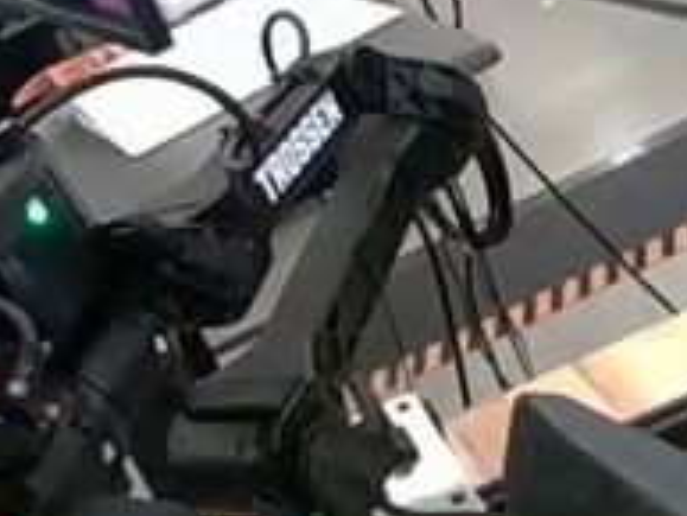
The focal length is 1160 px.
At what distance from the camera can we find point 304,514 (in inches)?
22.41

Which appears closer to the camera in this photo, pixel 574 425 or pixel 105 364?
pixel 574 425

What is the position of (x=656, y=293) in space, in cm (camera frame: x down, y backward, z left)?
(7.4, -259.2, -63.2)

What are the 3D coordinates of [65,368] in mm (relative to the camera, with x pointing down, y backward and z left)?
(45, -456, 113)

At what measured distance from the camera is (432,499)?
68.2 cm

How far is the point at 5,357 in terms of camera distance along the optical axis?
0.403 meters

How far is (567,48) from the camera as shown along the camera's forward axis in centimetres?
442.5

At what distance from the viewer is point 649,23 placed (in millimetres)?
4291

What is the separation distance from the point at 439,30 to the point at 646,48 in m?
3.165

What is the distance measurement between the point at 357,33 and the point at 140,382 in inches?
29.04

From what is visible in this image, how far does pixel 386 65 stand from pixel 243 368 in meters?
0.215

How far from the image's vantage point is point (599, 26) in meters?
4.487

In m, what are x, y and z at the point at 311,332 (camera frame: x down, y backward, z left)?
(0.036, -0.571, 0.018)

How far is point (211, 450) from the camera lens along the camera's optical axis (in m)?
0.544

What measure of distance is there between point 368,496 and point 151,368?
0.150 meters

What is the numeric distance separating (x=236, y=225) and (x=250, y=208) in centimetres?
1.8

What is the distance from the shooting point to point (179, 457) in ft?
1.779

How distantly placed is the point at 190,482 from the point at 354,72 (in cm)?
25.3

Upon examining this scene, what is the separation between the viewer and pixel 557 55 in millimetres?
4395
